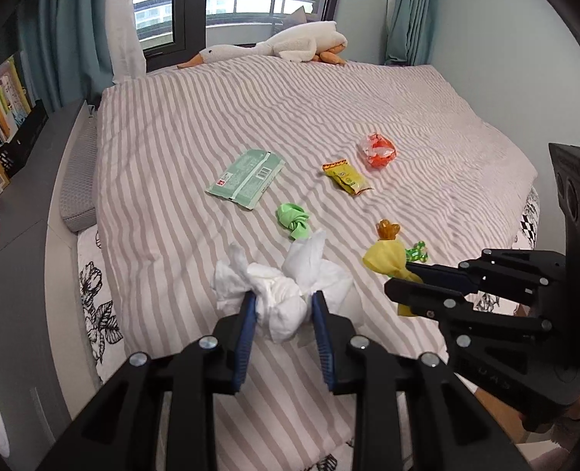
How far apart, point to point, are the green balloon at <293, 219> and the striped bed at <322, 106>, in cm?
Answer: 47.4 cm
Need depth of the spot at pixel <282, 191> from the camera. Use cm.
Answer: 39.7 cm
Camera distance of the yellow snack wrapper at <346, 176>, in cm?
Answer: 40.7 cm
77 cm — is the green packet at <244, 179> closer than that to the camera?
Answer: yep
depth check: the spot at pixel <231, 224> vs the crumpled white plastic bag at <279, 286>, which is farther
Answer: the spot at pixel <231, 224>
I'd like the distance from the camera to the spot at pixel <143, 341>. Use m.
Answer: 0.194 m
